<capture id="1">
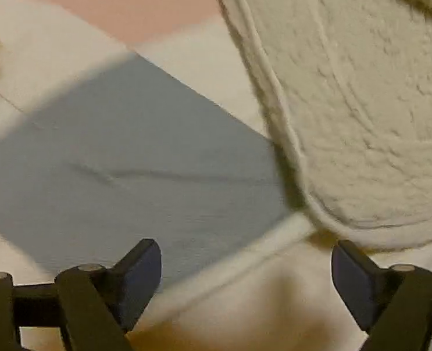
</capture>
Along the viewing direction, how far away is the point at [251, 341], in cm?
19.4 centimeters.

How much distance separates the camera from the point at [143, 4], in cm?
It's about 22.6 centimeters away.

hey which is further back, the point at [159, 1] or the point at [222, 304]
The point at [159, 1], by depth.

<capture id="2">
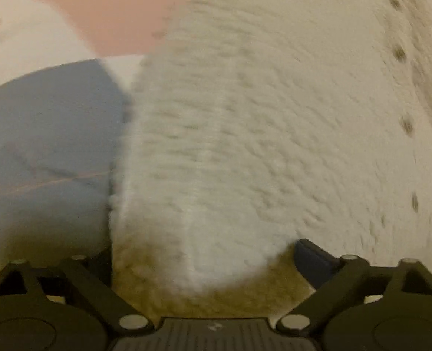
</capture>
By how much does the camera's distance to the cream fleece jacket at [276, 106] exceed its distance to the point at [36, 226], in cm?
That's about 4.1 centimeters.

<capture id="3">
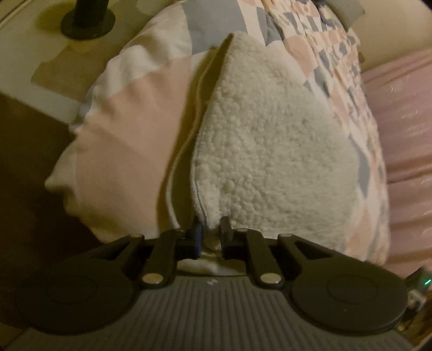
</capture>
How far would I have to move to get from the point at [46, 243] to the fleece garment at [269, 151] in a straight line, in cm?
That's roughly 73.8 centimeters.

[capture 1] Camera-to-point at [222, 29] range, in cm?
Close to 22.7 centimeters.

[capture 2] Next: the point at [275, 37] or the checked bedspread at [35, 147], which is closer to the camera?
The closer one is the checked bedspread at [35, 147].

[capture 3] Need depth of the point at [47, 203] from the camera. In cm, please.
It's 51.4 centimeters away.

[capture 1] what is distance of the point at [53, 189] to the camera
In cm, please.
20.4 centimeters from the camera.

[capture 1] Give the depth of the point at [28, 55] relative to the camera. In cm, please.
I'd estimate 21.3 centimeters.

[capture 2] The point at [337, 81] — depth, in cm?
It's about 17.2 centimeters away.

